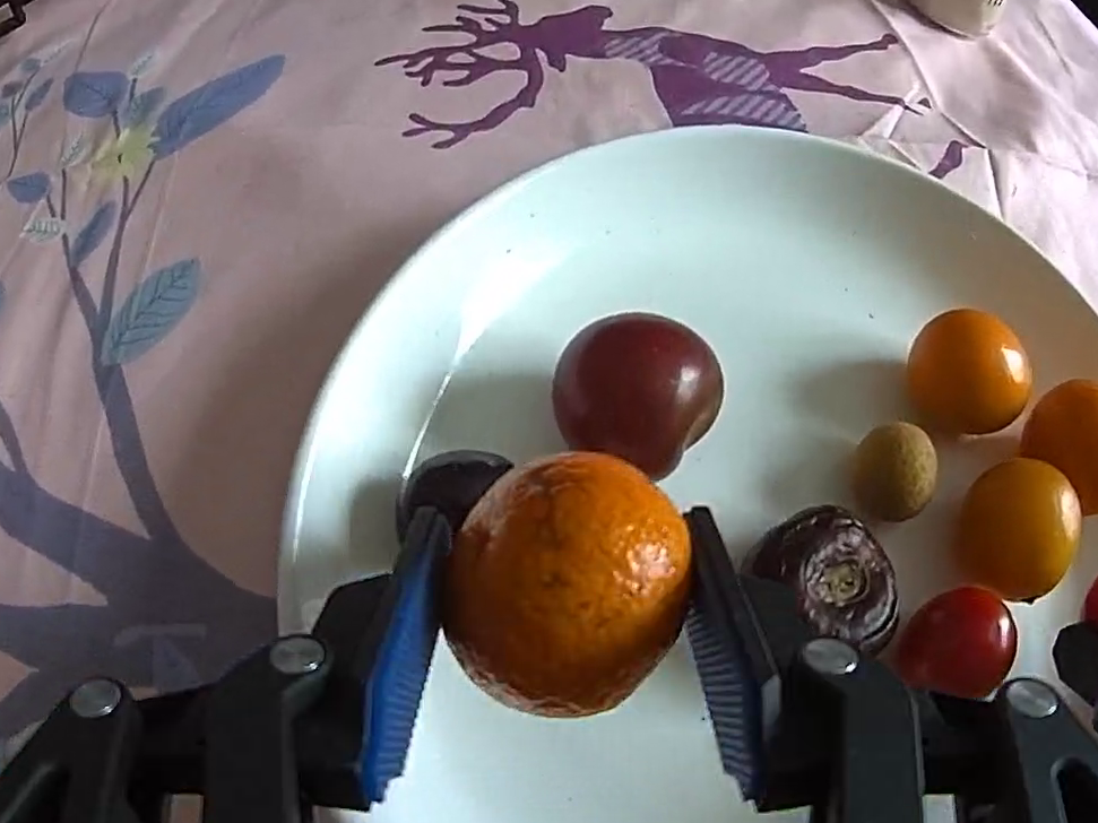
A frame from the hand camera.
### How wide is the mandarin near <569, 571>, so I know how far to open the claw in m? Tell me briefly.
It's about 0.037 metres across.

### Which of these two is further from the camera: the dark small fruit near <827, 556>, the mandarin near <569, 571>? Tell me briefly.
It would be the dark small fruit.

